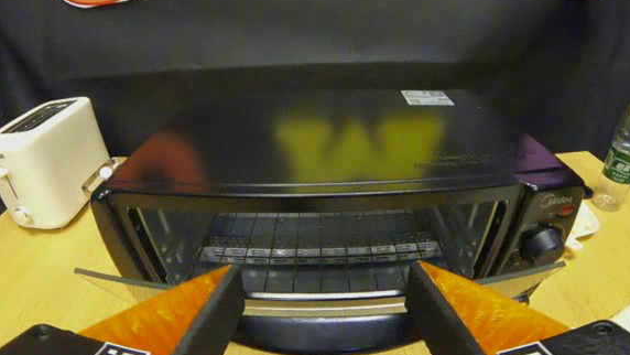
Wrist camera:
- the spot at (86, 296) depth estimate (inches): 12
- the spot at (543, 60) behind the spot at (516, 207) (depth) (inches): 13
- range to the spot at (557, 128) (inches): 24
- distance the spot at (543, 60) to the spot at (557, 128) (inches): 7
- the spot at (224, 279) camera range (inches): 6
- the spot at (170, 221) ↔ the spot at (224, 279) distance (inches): 5
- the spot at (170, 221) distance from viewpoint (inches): 10
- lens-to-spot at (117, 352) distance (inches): 3
